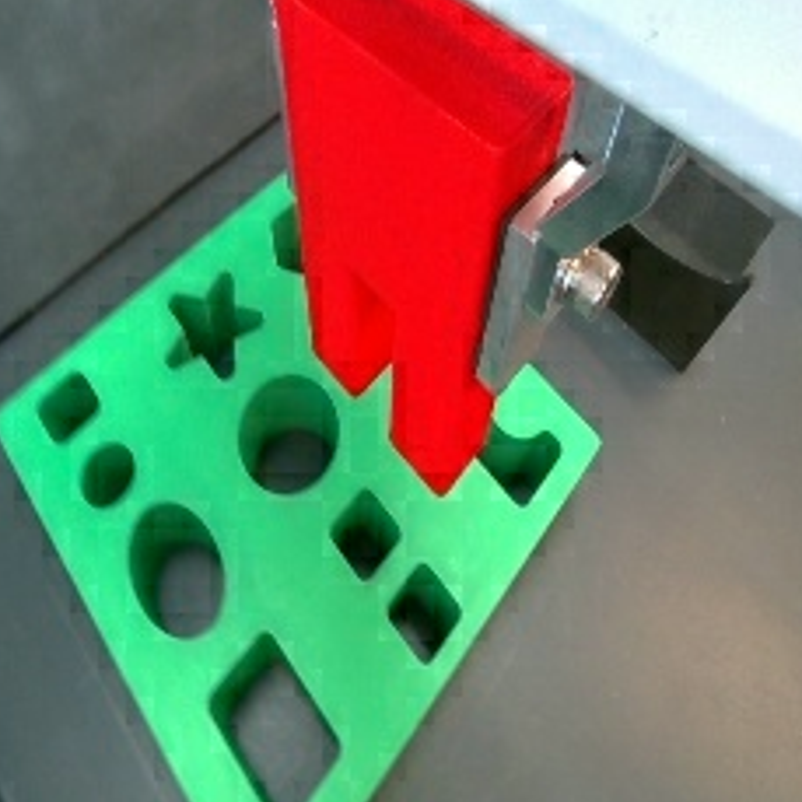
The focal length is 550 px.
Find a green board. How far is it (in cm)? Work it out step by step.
Pixel: (162, 436)
Edges: (63, 359), (459, 660)
Size in the image = sqrt((459 - 63)**2 + (660 - 359)**2) = 497 px
Real size ~ 23.8 cm
Depth = focal length * real size / size in the image = 550 * 23.8 / 497 = 26.3 cm
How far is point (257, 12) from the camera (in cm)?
42.9
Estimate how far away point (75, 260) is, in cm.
37.7
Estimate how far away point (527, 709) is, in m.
0.286
